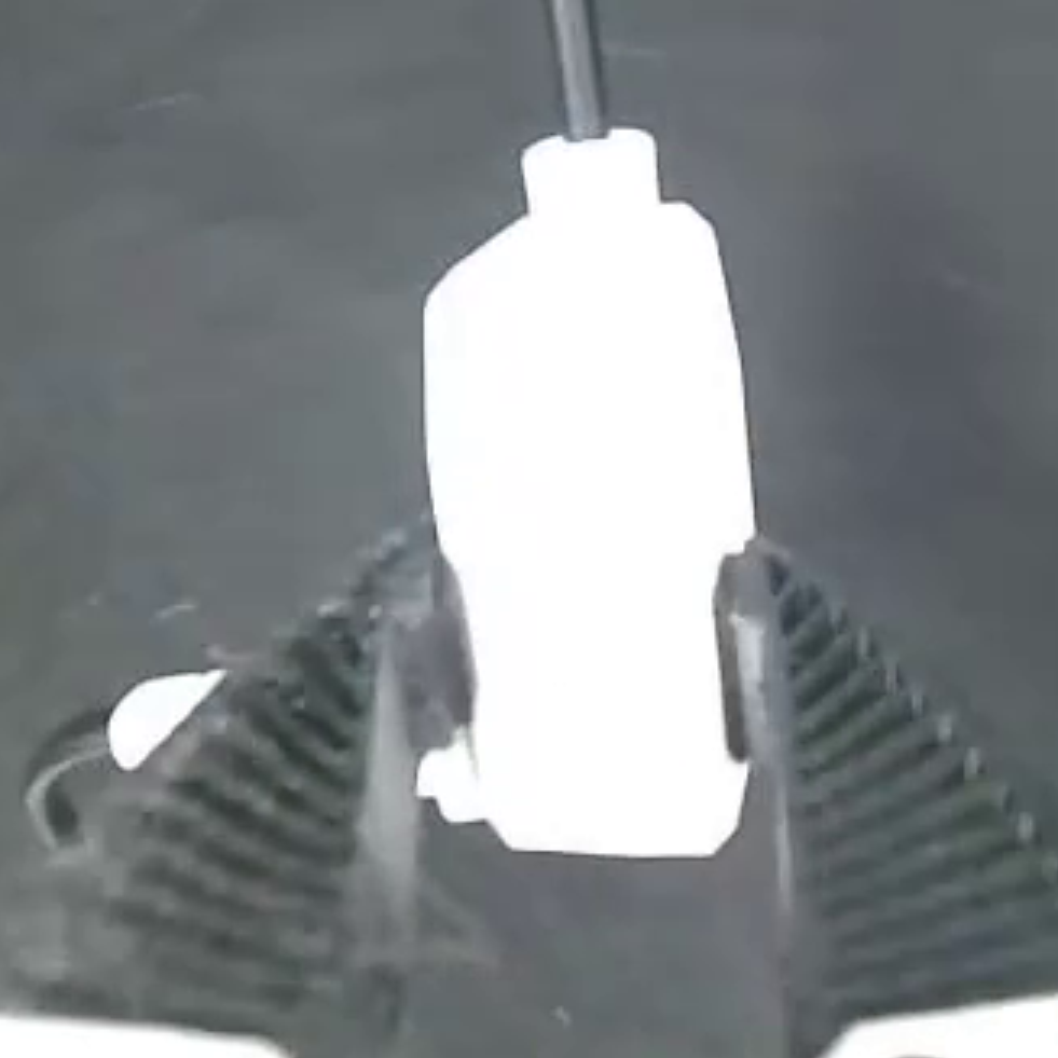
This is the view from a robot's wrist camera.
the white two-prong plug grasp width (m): 0.029
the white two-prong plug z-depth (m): 0.129
